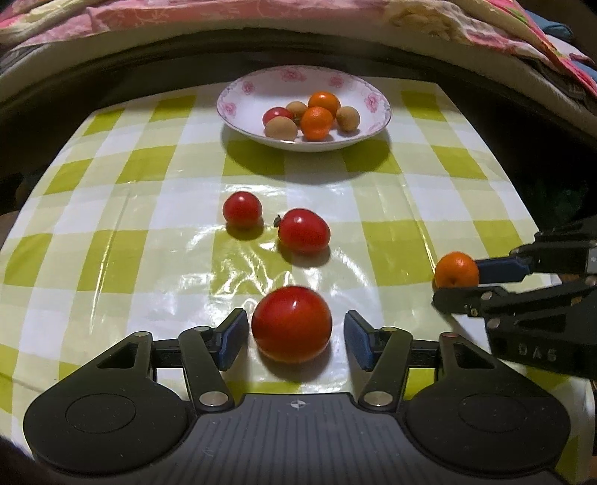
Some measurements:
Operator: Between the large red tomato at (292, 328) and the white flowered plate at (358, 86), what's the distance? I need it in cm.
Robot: 30.0cm
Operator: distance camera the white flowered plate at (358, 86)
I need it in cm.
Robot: 29.2cm
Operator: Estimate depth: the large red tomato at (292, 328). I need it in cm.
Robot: 12.4cm
